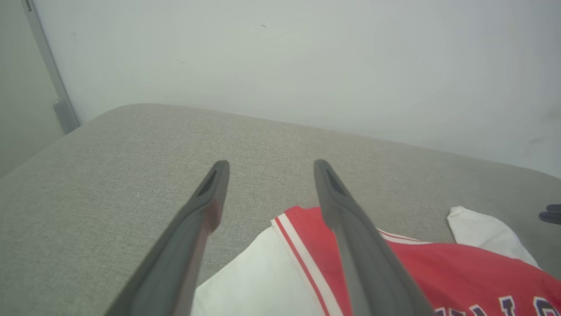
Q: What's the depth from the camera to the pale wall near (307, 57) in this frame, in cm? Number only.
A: 53.3
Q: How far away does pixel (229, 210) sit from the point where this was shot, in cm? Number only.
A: 25.1
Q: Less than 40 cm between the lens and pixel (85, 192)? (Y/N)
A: Y
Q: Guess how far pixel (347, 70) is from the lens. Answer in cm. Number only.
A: 54.2
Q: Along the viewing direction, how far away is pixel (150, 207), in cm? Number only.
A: 24.1
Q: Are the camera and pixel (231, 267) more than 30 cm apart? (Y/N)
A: N
